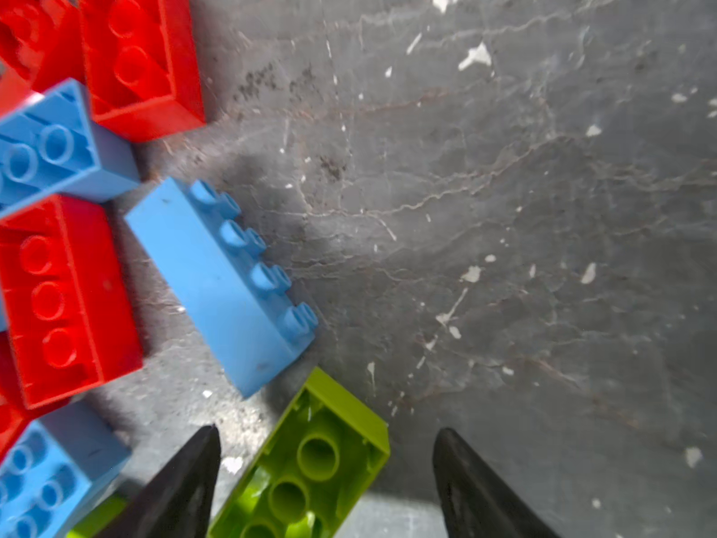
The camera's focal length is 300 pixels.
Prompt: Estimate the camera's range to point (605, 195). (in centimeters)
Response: 11.0

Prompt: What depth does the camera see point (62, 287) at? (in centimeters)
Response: 9.5

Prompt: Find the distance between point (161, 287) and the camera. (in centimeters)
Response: 11.5

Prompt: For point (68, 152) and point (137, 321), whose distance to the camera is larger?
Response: point (137, 321)

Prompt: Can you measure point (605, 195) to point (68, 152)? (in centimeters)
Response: 18.4

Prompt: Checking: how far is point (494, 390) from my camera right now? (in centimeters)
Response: 11.0

